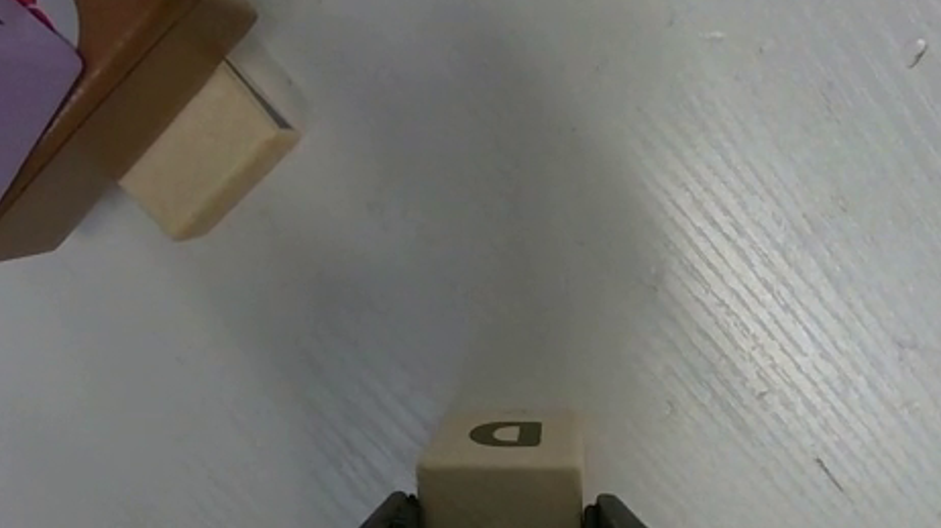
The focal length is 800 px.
If a reach ended at the tan block located at 227,141 instead of the tan cube located at 497,471, which way must the arm go to fix it, left or right?
Answer:
right
For a person facing the camera, which one is on their right, the tan cube located at 497,471 or the brown cube located at 163,19?
Answer:
the brown cube
Sorting by position in the frame with the highest in the image listed first, which of the tan cube located at 497,471 or the brown cube located at 163,19 comes first?
Answer:
the brown cube
If this photo were rotated 90 degrees counterclockwise, would the brown cube located at 163,19 end up nearer the top or bottom?
Answer:
bottom
